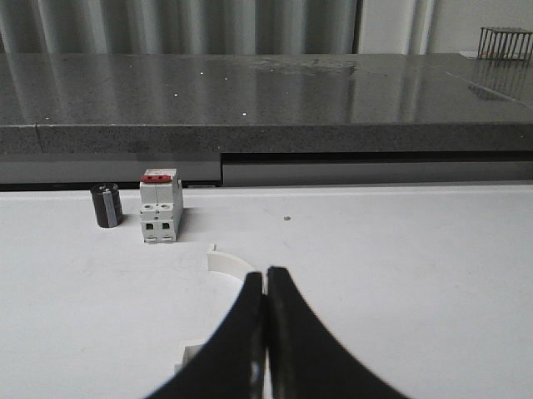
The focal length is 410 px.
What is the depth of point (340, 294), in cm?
38.3
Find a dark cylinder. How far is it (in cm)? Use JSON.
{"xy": [105, 205], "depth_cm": 46.9}
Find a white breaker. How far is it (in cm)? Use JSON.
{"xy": [159, 209], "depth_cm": 43.6}
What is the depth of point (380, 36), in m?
1.09
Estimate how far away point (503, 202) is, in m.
0.54
